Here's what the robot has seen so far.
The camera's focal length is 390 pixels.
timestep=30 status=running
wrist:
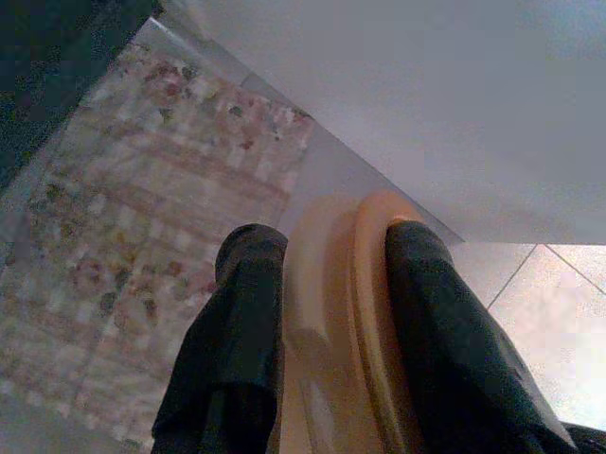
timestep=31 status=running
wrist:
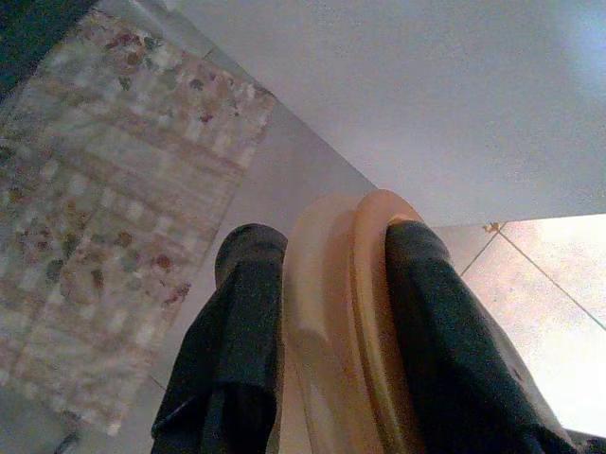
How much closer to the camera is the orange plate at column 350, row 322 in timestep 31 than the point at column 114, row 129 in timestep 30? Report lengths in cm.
57.8 cm.
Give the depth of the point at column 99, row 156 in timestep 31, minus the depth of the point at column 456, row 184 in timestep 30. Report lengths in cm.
13.7 cm.
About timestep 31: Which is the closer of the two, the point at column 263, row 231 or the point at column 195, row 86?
The point at column 263, row 231.
